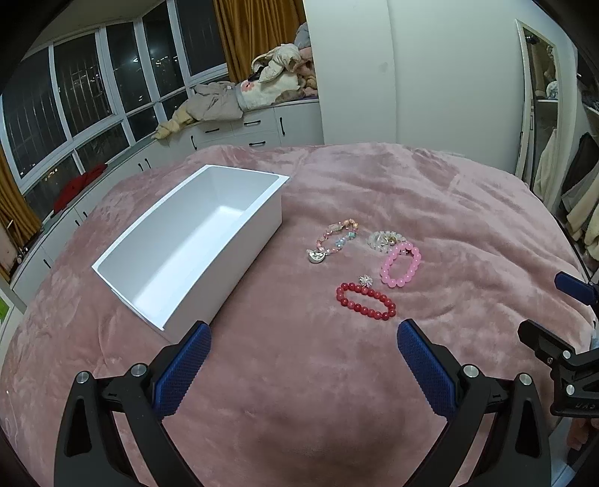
Looking at this photo, would you say the surface at x=235, y=245 is nearer to the camera than the surface at x=397, y=169? Answer yes or no.
Answer:
yes
In this picture, how far from the camera is the surface at x=477, y=294? Give it in metres.
Answer:
roughly 0.249 meters
Depth reading at the surface at x=109, y=204? Give it in metres.
Answer:
roughly 0.693 meters
The surface at x=437, y=169 is less than 1 meter from camera, true? Answer yes or no.
Answer:
yes
please estimate depth for the surface at x=172, y=233
Give it in metres.
Answer:
roughly 0.360 meters
Say the depth of the surface at x=313, y=86. Give it in metres.
Answer:
roughly 1.213 meters
